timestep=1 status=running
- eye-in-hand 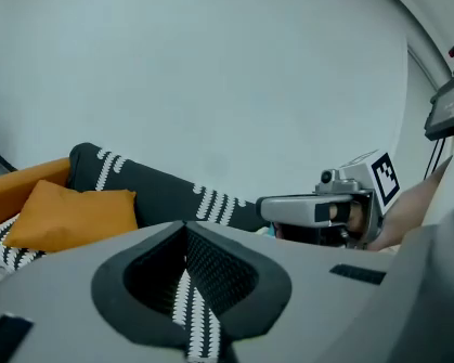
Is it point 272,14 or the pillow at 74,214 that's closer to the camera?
the pillow at 74,214
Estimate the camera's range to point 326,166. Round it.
about 103 cm
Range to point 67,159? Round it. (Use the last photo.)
about 65 cm
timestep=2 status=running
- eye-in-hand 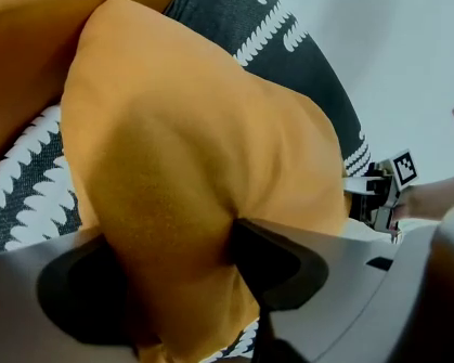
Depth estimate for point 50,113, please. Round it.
about 11 cm
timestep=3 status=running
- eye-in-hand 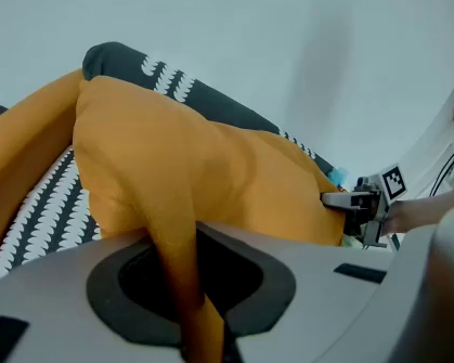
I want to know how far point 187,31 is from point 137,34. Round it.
about 17 cm
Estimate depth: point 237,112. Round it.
about 57 cm
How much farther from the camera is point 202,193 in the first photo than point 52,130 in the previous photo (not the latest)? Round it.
78 cm
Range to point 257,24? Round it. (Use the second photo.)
about 28 cm
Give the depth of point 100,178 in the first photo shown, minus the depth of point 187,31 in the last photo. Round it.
38 cm
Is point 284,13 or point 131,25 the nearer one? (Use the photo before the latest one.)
point 131,25
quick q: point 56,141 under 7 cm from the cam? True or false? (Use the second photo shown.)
false
